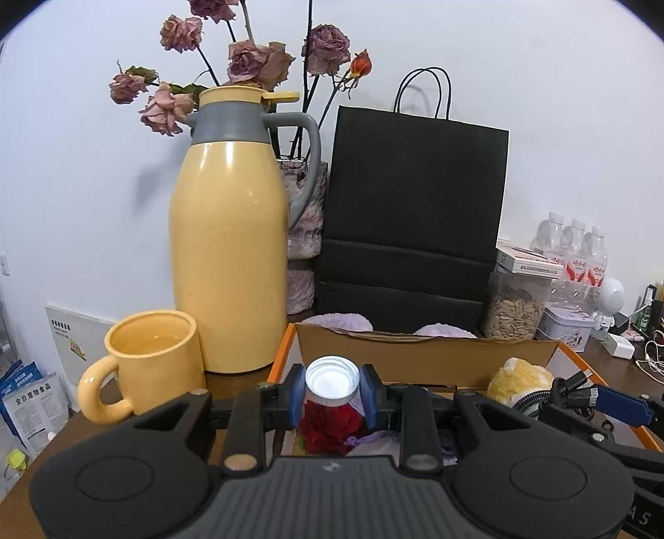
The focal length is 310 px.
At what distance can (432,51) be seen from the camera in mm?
389

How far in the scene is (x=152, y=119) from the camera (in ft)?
0.89

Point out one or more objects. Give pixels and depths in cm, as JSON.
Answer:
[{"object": "white cap", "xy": [332, 380], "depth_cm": 13.9}, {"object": "orange box", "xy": [428, 357], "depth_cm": 31.2}]

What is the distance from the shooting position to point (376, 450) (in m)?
0.19

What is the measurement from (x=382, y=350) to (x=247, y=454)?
0.26 metres

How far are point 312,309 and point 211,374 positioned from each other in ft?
0.69

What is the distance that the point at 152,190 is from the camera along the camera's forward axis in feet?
1.79

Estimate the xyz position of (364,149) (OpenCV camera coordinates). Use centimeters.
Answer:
(4.5, -20.8, 38.8)

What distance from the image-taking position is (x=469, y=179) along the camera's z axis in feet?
1.23

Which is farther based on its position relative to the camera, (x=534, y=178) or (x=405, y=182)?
(x=534, y=178)

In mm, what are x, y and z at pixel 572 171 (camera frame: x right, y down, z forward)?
(469, -250, 425)

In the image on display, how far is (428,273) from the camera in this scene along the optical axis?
0.43 metres

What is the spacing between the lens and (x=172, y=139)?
0.50 meters

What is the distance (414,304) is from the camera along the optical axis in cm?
44.7

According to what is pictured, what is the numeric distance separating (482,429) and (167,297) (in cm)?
69.5

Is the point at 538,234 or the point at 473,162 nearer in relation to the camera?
the point at 473,162

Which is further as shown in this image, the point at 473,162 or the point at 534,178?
the point at 534,178

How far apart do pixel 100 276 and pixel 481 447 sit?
0.87m
